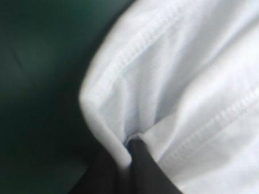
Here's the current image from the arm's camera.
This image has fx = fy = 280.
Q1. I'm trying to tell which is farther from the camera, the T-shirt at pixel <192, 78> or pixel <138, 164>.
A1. the T-shirt at pixel <192, 78>

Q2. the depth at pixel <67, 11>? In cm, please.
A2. 10.1 centimeters

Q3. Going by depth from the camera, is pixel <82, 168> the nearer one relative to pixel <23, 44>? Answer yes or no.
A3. no

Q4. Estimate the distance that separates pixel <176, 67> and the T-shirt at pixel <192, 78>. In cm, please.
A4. 0.9 centimeters

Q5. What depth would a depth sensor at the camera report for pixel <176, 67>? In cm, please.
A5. 11.7 centimeters

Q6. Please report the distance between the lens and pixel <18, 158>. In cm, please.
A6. 11.5 centimeters

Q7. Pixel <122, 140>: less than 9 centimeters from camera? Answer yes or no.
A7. no

